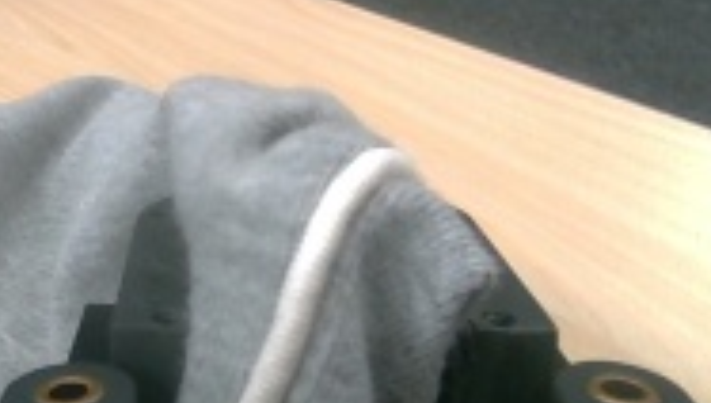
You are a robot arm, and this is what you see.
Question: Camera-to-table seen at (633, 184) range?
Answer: 0.356 meters.

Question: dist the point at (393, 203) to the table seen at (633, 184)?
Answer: 0.286 meters.

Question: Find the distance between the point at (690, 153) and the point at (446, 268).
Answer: 0.306 meters.

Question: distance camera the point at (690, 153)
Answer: 0.367 meters.

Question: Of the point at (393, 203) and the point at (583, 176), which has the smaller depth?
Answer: The point at (393, 203).

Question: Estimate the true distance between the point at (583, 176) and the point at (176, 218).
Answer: 0.284 meters.

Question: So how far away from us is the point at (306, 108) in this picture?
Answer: 0.122 meters.

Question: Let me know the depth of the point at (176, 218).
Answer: 0.102 meters.

